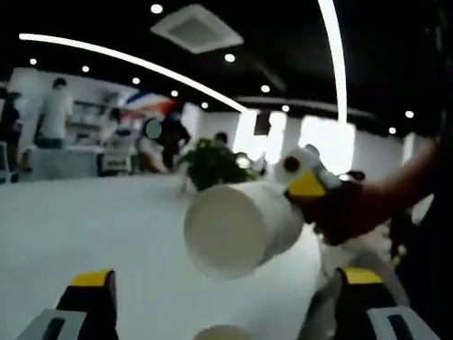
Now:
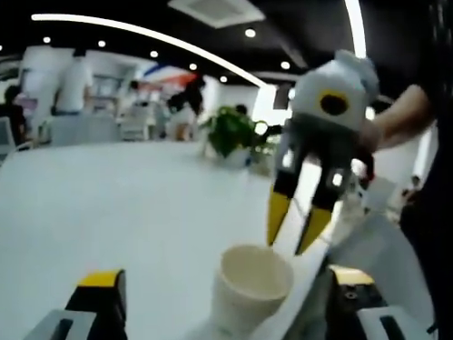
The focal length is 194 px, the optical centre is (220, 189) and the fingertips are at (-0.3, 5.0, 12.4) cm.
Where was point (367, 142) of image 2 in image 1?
[362, 200]
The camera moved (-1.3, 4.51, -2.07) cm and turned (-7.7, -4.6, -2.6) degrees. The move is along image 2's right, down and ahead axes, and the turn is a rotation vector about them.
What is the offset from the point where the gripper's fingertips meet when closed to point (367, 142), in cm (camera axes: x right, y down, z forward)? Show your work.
Match in image 1: (362, 200)
Lens distortion: too large to triangulate
Estimated depth ≈ 19.5 cm
Right of the camera ≈ 19.3 cm
Down from the camera ≈ -6.2 cm
From the fingertips = (right, down, depth) − fingertips = (19.3, -6.2, 19.5) − (-0.3, 5.0, 12.4) = (19.6, -11.2, 7.1) cm
Between the fingers? no
